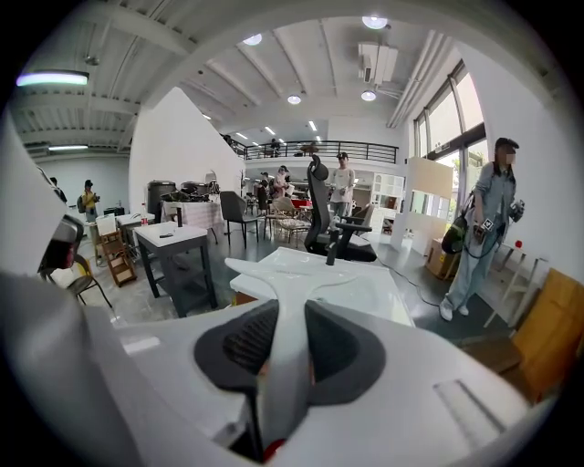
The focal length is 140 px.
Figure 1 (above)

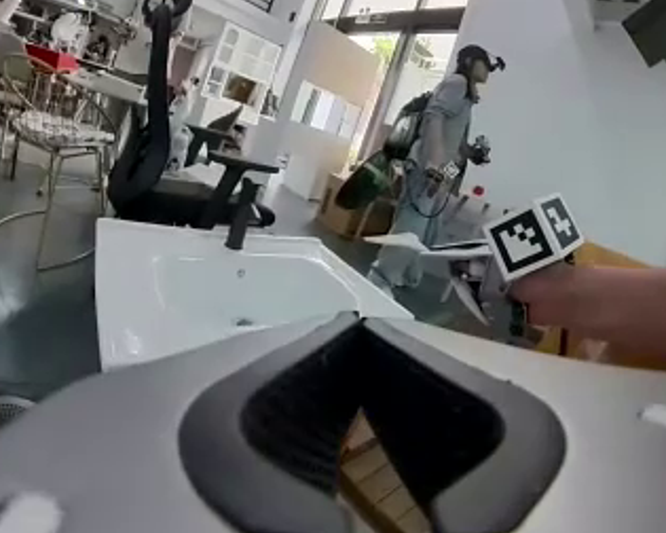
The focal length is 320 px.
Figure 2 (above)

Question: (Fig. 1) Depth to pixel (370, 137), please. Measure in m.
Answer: About 4.33 meters

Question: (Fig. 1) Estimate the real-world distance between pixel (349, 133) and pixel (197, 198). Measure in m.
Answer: About 5.84 meters

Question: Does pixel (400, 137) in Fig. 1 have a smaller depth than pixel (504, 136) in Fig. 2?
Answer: No

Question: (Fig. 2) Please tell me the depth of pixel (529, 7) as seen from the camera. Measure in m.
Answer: About 1.93 meters

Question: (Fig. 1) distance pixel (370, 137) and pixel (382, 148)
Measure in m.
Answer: About 0.64 meters

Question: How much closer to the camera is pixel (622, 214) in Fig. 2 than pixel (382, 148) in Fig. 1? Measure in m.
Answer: 2.53 meters

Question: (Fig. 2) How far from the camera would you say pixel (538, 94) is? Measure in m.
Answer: About 2.05 meters

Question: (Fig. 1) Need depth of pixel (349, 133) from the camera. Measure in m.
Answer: About 4.65 meters

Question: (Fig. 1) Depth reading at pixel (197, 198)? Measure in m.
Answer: About 1.66 meters

